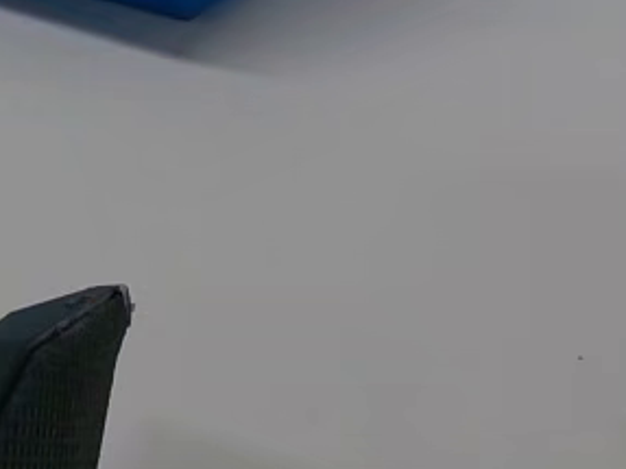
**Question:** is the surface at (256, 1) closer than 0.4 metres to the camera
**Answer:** Yes

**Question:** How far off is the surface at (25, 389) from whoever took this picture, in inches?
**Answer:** Approximately 2.8 inches

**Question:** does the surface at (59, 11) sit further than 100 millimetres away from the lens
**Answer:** Yes

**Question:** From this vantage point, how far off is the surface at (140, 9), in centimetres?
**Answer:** Approximately 25.2 centimetres

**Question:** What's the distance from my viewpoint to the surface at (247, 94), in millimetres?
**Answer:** Approximately 217 millimetres

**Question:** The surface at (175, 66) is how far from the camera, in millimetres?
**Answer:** Approximately 228 millimetres

